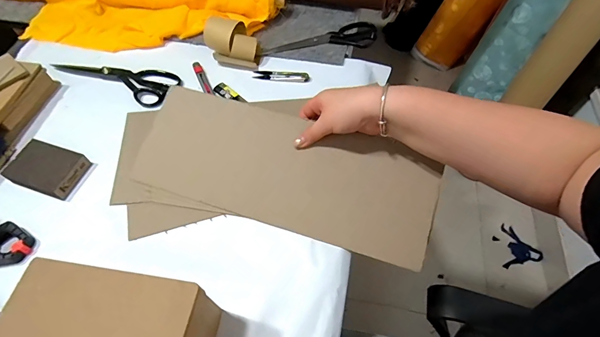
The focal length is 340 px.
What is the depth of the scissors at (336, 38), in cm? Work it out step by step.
Edge pixels: (261, 49), (374, 41)
Real span across the line of sight ~ 22.0 cm
Span in the image = sqrt((374 - 261)**2 + (49 - 41)**2) = 113 px
Distance = focal length * real span / span in the image = 340 * 22.0 / 113 = 66.2 cm
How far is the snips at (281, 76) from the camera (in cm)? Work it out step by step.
Edge pixels: (252, 76), (310, 79)
Real span across the line of sight ~ 10.7 cm
Span in the image = sqrt((310 - 252)**2 + (79 - 76)**2) = 58 px
Distance = focal length * real span / span in the image = 340 * 10.7 / 58 = 62.7 cm
